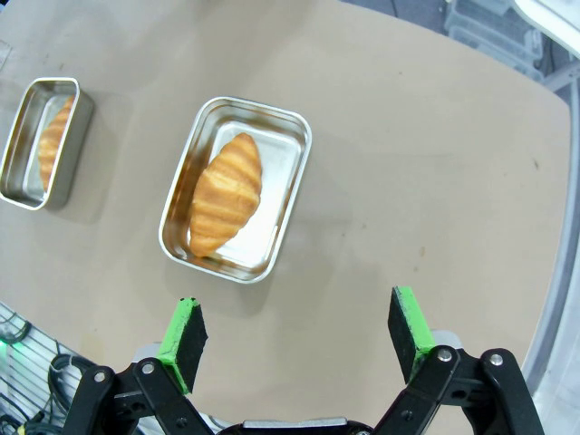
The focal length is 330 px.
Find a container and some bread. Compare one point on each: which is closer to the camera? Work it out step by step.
Container: pixel (245, 260), depth: about 38.0 cm
Bread: pixel (228, 188), depth: about 33.6 cm
Compare the depths: 33.6 < 38.0
Closer: bread
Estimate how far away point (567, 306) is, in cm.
119.5
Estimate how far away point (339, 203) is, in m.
0.381
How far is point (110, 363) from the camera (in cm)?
38.1
